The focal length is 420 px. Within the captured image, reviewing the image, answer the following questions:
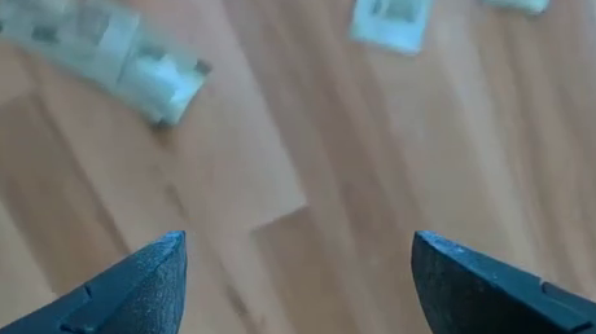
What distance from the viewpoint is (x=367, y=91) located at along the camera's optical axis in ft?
0.68

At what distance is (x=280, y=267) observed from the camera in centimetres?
20.9

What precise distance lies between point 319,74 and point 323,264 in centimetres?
9.3

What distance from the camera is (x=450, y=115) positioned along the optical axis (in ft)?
0.70

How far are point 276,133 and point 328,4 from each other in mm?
65

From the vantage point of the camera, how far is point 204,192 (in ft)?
0.65

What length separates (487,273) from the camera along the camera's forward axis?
82 mm

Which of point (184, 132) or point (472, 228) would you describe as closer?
point (184, 132)

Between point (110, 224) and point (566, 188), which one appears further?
point (566, 188)

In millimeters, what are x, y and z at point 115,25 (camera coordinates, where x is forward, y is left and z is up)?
(184, 82, 64)

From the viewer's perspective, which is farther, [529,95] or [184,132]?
[529,95]

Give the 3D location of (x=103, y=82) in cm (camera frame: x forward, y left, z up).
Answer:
(18.6, 8.9, 3.9)

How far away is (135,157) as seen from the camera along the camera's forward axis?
0.632ft

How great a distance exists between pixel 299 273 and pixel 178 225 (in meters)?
0.07

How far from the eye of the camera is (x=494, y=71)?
0.21 meters

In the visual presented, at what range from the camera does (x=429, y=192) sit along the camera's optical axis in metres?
0.22

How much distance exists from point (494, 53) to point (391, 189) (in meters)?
0.08

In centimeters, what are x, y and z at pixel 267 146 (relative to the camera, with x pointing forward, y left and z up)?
(20.2, 1.5, 1.0)

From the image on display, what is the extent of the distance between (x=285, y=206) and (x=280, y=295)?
0.05 metres

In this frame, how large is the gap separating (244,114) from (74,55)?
0.266 feet

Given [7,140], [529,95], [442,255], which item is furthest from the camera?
[529,95]

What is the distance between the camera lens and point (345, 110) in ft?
0.67

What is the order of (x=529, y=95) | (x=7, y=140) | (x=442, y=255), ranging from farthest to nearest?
(x=529, y=95), (x=7, y=140), (x=442, y=255)
